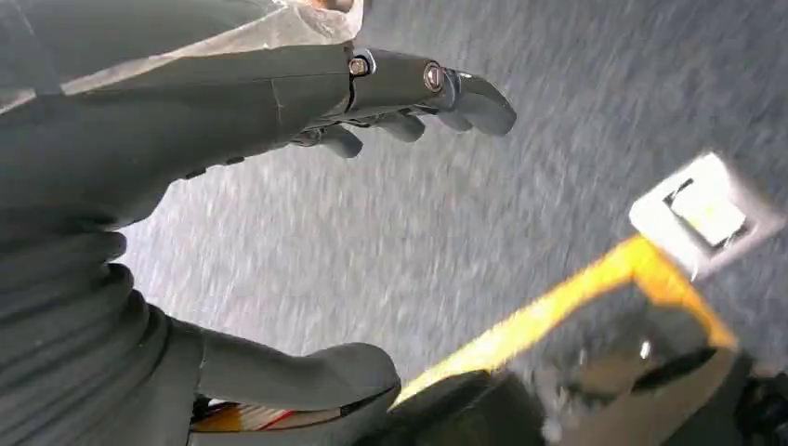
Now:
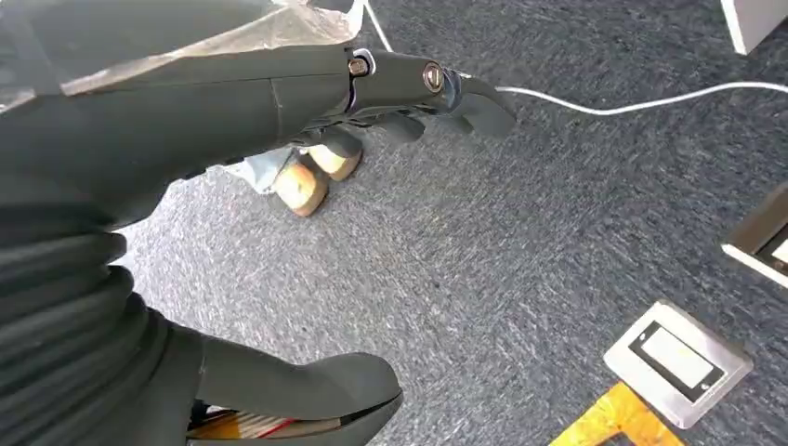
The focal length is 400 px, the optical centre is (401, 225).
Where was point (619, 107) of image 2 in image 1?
out of view
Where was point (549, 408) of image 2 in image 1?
[567, 255]
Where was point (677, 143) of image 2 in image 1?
out of view
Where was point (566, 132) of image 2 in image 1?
out of view
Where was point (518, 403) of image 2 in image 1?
[537, 250]
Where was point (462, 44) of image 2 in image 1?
out of view
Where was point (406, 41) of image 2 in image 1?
out of view
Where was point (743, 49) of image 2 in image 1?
out of view
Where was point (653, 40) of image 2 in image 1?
out of view
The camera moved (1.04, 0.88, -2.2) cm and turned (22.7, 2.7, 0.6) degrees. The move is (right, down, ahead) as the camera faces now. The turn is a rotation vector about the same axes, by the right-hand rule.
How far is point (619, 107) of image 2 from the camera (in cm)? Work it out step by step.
Same point in image 1: out of view, so can't triangulate
Depth: about 66.7 cm
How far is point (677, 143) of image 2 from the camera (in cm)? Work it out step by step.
Same point in image 1: out of view, so can't triangulate
Depth: about 59.8 cm
